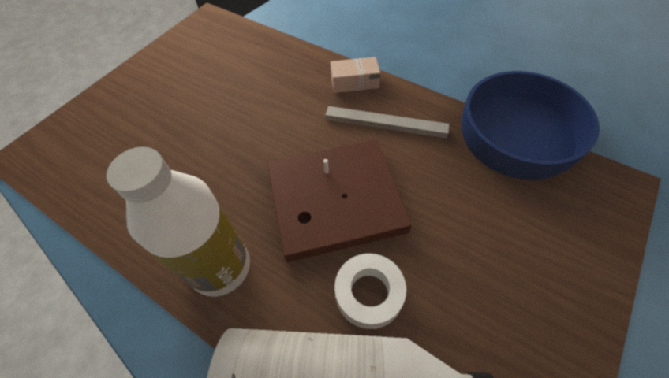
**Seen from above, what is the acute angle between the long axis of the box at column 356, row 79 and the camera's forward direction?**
87 deg

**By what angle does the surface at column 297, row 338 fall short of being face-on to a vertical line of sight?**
54 deg

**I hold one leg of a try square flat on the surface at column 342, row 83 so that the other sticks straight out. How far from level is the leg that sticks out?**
0 deg

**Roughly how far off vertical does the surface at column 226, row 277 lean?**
0 deg

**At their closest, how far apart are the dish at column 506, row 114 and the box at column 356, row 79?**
10.3 cm

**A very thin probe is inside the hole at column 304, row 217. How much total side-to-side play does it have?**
1.3 cm

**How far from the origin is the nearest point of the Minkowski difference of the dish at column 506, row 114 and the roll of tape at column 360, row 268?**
15.2 cm

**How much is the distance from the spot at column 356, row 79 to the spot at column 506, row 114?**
17.7 cm

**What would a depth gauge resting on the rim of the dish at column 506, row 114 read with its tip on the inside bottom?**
3.1 cm

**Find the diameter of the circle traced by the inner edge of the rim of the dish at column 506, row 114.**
12.2 cm

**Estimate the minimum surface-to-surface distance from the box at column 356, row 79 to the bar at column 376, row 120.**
3.0 cm

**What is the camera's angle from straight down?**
32 deg

